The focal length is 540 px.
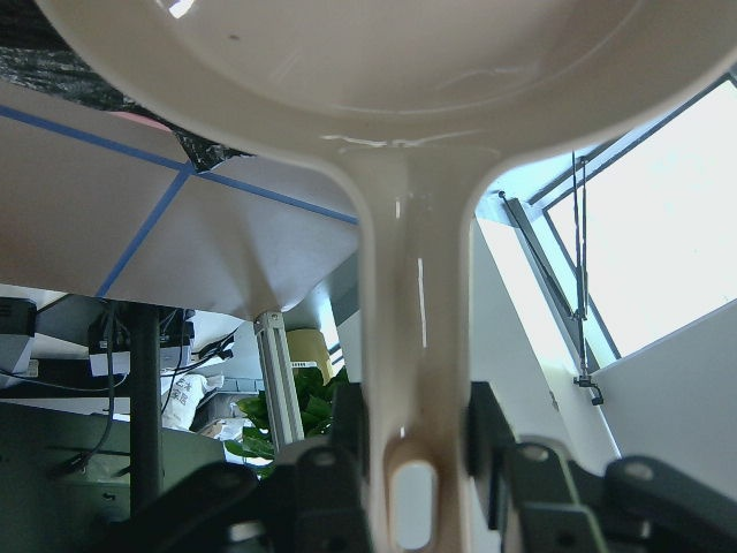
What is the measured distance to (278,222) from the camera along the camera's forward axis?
22.90 inches

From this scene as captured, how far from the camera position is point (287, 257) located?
0.642 m

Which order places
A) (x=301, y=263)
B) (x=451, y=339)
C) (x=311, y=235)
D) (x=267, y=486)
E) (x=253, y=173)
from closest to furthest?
(x=267, y=486)
(x=451, y=339)
(x=253, y=173)
(x=311, y=235)
(x=301, y=263)

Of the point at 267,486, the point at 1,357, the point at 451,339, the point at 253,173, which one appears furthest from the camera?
the point at 1,357

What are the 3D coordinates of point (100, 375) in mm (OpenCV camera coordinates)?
(-408, 147, 791)

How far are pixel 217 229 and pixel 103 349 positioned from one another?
336mm

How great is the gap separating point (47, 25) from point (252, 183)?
267mm

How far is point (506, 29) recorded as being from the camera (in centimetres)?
18.2

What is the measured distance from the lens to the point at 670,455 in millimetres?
1712

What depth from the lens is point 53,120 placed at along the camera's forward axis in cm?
40.8

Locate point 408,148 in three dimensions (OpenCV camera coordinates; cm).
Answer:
(0.8, -3.6, 15.1)

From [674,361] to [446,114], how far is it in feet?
5.946

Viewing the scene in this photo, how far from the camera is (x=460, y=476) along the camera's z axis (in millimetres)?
141

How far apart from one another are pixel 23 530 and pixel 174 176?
44.2cm

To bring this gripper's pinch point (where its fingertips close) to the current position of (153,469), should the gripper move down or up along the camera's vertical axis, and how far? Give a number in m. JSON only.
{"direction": "down", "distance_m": 0.211}

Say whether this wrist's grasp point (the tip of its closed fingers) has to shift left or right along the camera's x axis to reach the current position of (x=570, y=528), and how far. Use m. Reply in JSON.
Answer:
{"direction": "right", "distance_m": 0.017}

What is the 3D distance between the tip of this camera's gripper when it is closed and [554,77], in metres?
0.120

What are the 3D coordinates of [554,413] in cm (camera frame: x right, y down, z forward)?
(54.7, 42.7, 166.8)

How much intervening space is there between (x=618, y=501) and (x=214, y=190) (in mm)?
477

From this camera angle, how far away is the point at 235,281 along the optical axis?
65.8 cm

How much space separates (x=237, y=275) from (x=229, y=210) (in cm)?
12.5

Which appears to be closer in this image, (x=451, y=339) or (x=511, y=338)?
(x=451, y=339)

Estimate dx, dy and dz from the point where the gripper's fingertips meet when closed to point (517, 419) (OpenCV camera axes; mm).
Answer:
(448, 437, 1611)

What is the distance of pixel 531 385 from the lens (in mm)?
1730

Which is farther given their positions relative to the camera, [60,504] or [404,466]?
[60,504]

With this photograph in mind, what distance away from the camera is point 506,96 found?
0.187 meters

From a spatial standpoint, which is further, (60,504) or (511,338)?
(511,338)
